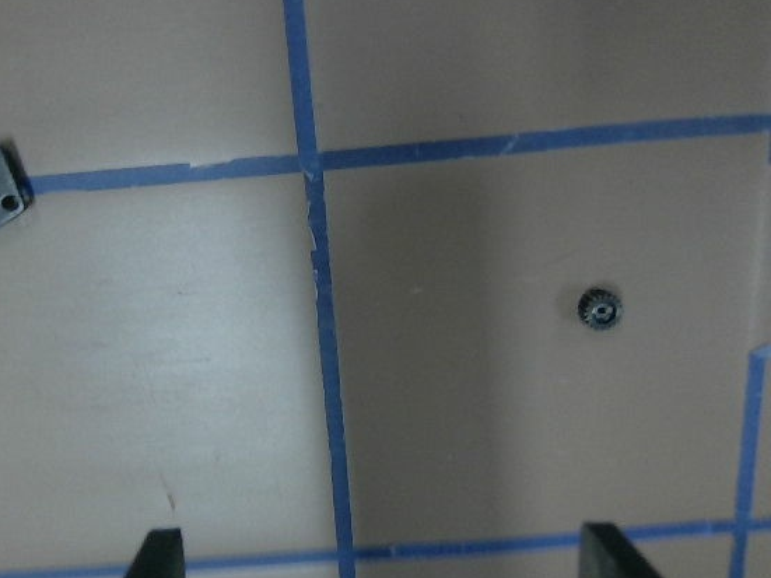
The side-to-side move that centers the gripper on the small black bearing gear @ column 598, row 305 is 13.3 cm right.
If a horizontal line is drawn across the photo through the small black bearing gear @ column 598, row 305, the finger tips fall below it.
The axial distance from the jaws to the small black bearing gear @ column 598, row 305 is 19.8 cm.
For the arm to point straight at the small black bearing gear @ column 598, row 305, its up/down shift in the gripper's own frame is 3.7 cm up.
